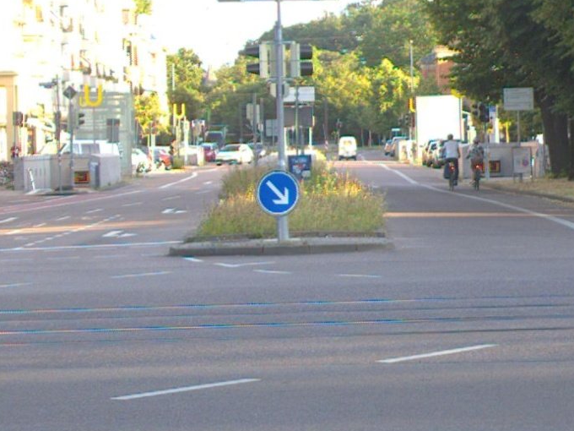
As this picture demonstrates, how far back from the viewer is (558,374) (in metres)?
18.9

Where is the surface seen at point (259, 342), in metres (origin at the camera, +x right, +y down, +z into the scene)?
(-0.21, 0.96, 22.08)

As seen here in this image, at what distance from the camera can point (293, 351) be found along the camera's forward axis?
20.9m

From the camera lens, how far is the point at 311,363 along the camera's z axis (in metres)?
19.8

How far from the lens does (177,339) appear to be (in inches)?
895

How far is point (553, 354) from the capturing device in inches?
799

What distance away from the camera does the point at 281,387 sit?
1815cm

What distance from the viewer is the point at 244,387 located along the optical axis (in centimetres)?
1830

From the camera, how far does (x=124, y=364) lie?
19943 mm

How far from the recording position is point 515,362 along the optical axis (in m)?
19.8
